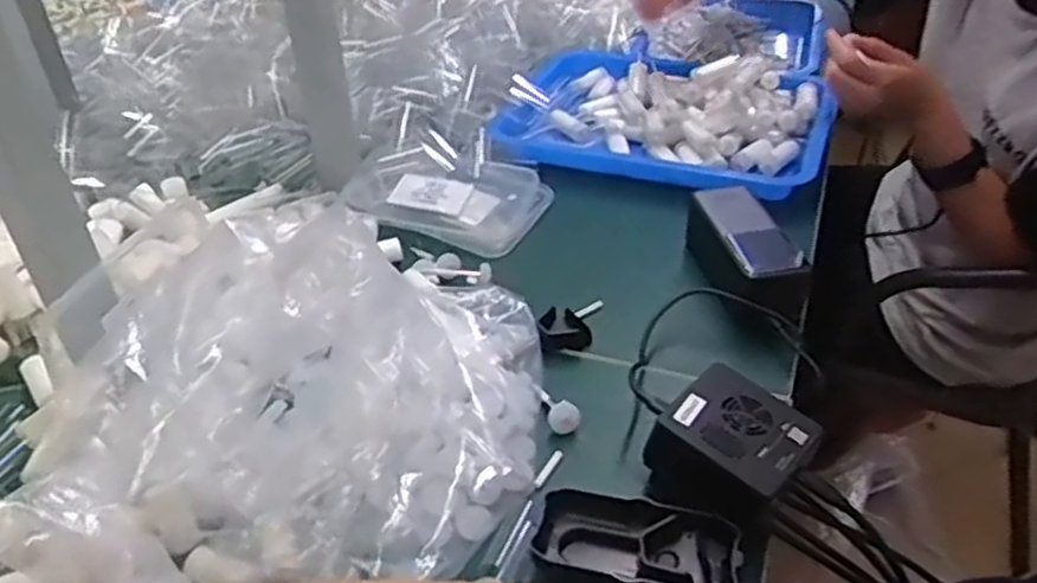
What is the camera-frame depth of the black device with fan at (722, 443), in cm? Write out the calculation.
Edges: (669, 406), (786, 481)
Physical size parallel to the image plane ≈ 8.3 cm
Apparent size = √((786 - 669)² + (481 - 406)²) = 139 px
Focal length ≈ 830 px
Depth = focal length · physical size / apparent size = 830 · 8.3 / 139 = 49.6 cm
